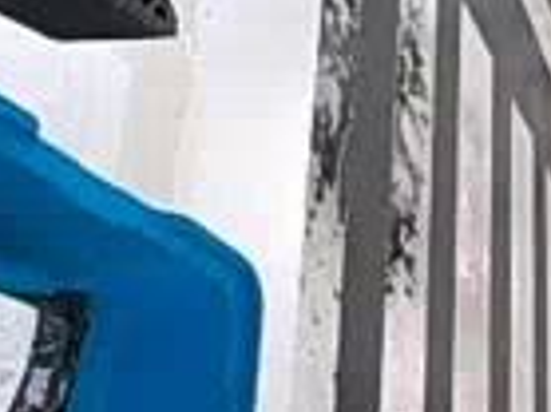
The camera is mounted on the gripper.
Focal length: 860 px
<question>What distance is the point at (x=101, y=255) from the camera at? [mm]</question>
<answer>412 mm from the camera.</answer>
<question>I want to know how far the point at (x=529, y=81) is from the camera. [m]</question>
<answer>5.247 m, roughly.</answer>
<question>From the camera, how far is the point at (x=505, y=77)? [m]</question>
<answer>Depth: 4.643 m.</answer>
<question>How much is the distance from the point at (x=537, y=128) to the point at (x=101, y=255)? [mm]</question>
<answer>I'd say 5195 mm.</answer>
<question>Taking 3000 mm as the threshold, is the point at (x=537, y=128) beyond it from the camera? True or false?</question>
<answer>True</answer>
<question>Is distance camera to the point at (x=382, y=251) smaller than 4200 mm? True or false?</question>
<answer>True</answer>
